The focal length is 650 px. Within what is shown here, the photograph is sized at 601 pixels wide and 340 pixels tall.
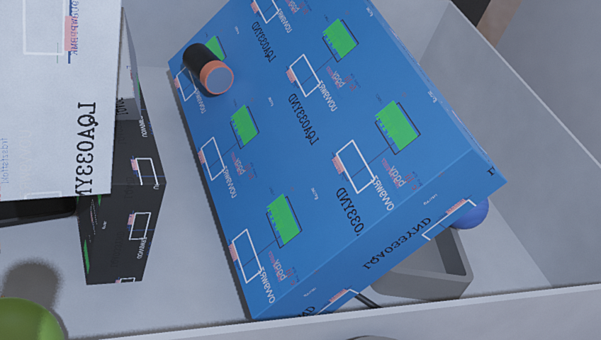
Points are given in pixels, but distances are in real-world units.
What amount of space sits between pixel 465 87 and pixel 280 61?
10.97 inches

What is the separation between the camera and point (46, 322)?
363 mm

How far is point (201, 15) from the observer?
0.65 m

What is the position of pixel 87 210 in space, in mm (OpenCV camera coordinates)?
(-147, 28, 452)

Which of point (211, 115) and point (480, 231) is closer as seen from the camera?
point (211, 115)

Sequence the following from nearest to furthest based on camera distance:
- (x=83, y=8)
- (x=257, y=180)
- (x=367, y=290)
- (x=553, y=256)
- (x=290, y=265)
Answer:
(x=83, y=8) → (x=290, y=265) → (x=257, y=180) → (x=367, y=290) → (x=553, y=256)

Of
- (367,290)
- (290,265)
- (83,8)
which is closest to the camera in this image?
(83,8)

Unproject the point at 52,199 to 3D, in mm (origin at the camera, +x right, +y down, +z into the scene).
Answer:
(-187, 22, 493)

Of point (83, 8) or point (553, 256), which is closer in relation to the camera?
point (83, 8)

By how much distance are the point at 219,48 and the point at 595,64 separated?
1.432ft

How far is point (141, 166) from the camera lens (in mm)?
417

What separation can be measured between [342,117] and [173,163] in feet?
0.61

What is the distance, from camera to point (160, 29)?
25.51 inches

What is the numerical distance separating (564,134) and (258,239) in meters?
0.32

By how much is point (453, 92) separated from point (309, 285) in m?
0.39

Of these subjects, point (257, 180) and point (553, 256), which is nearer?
point (257, 180)

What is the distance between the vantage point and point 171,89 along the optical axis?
65.7 centimetres

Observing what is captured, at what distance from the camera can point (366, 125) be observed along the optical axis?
44.2cm

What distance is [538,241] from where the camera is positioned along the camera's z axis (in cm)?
62.8

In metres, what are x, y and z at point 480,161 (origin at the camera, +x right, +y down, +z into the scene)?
(0.109, -0.005, 0.396)

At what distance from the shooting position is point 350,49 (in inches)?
18.93

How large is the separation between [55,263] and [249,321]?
144 millimetres

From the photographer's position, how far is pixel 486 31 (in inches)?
57.69
